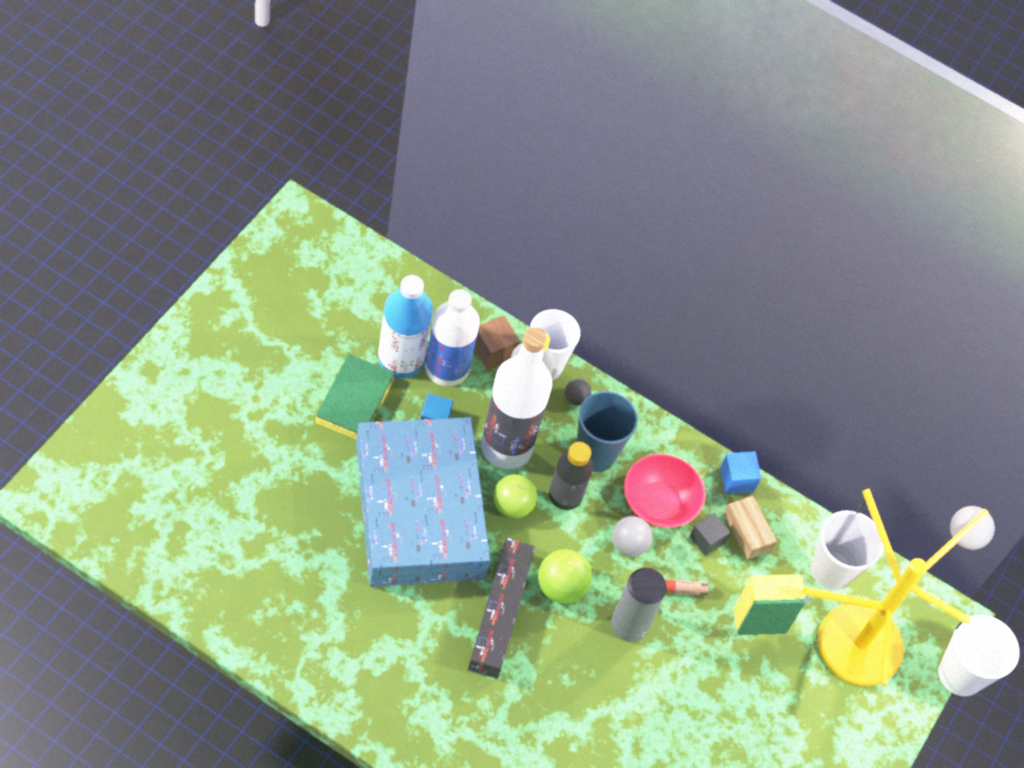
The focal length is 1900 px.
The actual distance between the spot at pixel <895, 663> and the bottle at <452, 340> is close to 0.76 m.
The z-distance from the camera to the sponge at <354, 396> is 2.71 m.
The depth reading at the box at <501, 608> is 2.56 m.
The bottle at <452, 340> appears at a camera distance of 2.66 m.
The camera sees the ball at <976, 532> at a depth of 2.48 m.
